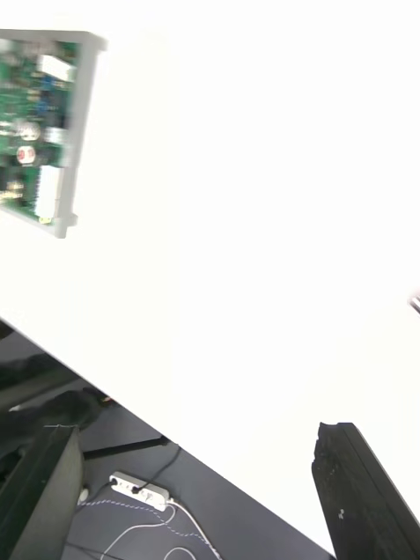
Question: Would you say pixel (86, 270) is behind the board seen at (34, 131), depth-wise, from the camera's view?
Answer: yep

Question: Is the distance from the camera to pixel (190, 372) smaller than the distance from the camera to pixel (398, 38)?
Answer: nope

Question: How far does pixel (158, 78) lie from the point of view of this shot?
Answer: 17.7 in

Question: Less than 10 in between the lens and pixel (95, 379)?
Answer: nope

